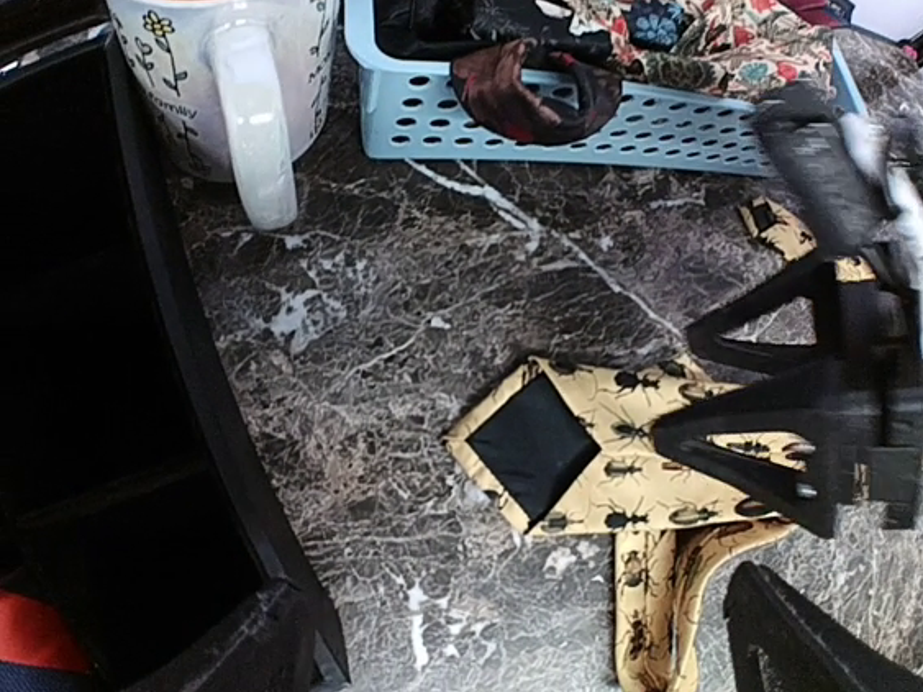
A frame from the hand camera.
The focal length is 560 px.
Ignoring left-right and up-down, how far ahead of the fingers along the approach axis is the blue basket at 654,122? Use a full sentence.

The approach-axis offset between the TCP and the blue basket at 654,122 is 0.207m.

The blue basket at 654,122 right of the gripper?

yes

In the wrist camera's image, what's the vertical gap between the blue basket at 654,122 and the gripper's pointing direction? Use a full sentence.

On the wrist cam picture, the blue basket at 654,122 is away from where the fingers aim, vertically, by 0.066m up.

